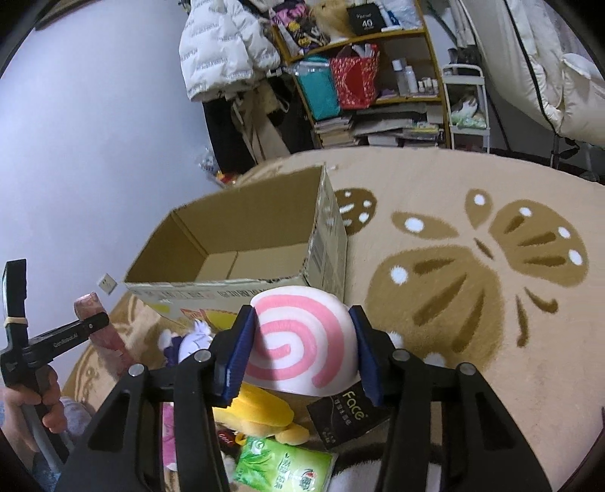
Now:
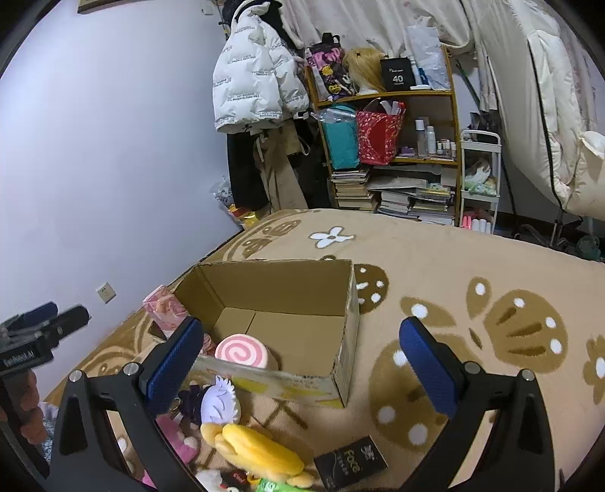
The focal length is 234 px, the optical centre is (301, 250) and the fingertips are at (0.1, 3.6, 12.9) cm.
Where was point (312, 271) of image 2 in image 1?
[283, 188]
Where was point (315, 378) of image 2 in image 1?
[283, 280]
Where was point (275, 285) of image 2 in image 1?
[250, 214]
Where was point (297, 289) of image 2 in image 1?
[272, 213]
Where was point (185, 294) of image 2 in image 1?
[164, 244]
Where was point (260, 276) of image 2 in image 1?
[234, 206]
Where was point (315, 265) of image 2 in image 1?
[285, 177]
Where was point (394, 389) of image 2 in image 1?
[397, 312]
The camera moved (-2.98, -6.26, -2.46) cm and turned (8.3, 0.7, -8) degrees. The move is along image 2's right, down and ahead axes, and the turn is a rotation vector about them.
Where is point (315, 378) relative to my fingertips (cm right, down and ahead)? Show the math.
In image 1: (283, 280)
Lens distortion: too large to triangulate
Estimated depth ≈ 16.7 cm
Right of the camera ≈ 1.1 cm
Down from the camera ≈ 10.2 cm
Offset = (right, down, depth) - fingertips = (1.1, 10.2, 16.7) - (0.1, 3.6, 12.9) = (1.0, 6.6, 3.8) cm
Is that point where the fingertips would close? no
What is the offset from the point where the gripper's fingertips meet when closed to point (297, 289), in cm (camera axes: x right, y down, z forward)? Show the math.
In image 1: (272, 213)
Lens distortion: small
Corrected for the turn = (272, 213) rotated by (-8.3, -0.7, 8) degrees = (273, 243)
Disparity in y = 243 - 289 = -46 px
Pixels from centre = 243 - 250 = -7 px
Depth = (focal length × move down - pixels from centre × move ahead) / disparity = (234 × (-6.26) - (-7) × (-2.46)) / (-46) = (-1464.84 - 17.22) / (-46) = -1482.06 / (-46) = 32.2 cm
Right of the camera ≈ -0.7 cm
Down from the camera ≈ 5.3 cm
Offset = (right, down, depth) - fingertips = (-0.7, 5.3, 32.2) - (0.1, 3.6, 12.9) = (-0.8, 1.7, 19.3) cm
Is that point where the fingertips would close? no
